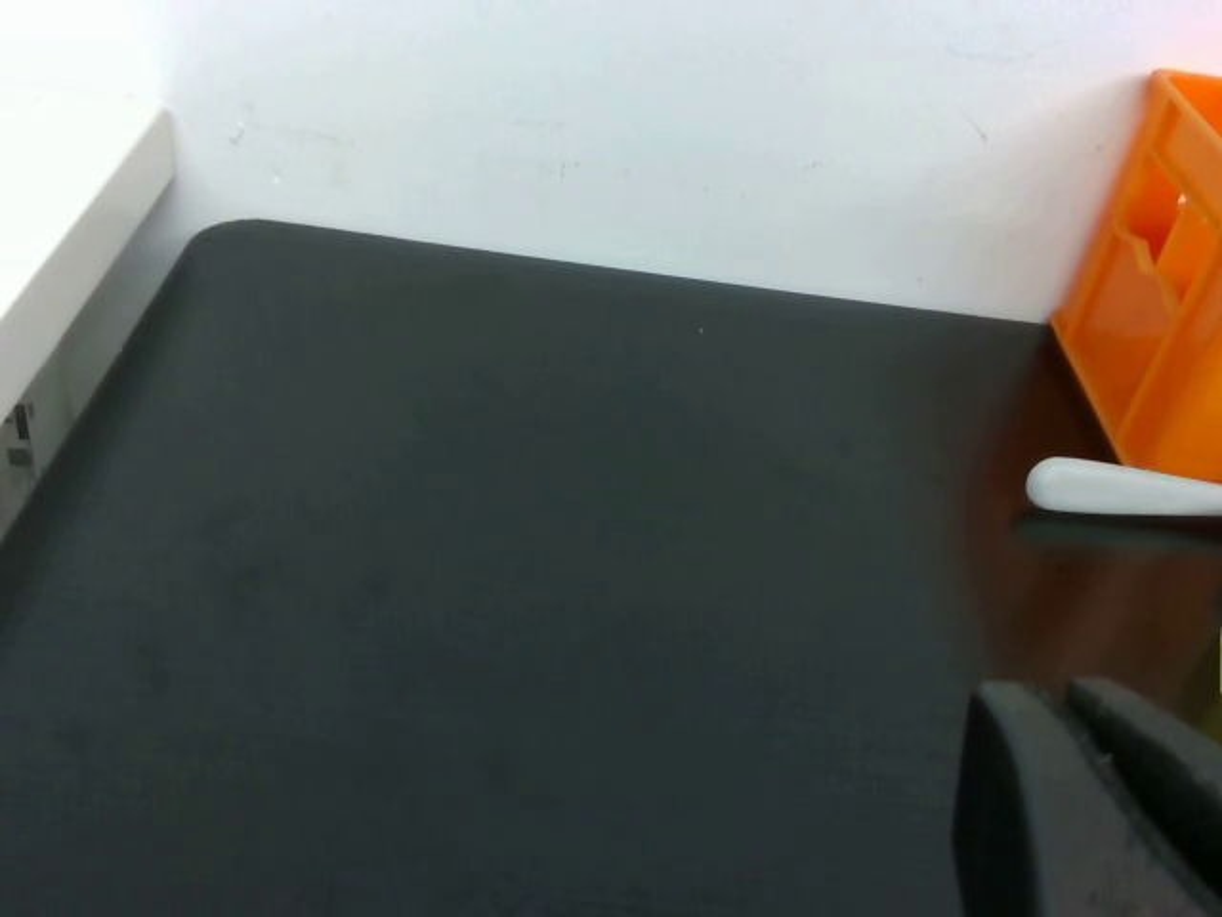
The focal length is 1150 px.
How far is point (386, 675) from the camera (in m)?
0.351
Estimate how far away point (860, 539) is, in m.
0.428
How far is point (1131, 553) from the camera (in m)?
0.445
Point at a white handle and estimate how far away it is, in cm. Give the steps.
Pixel: (1066, 486)
Edge pixels: (1122, 512), (1126, 466)
Apparent size = √((1126 − 1122)² + (512 − 466)²) = 46 px
True size ≈ 1.8 cm
Depth = focal length × true size ÷ apparent size = 1150 × 1.8 ÷ 46 = 45.0 cm
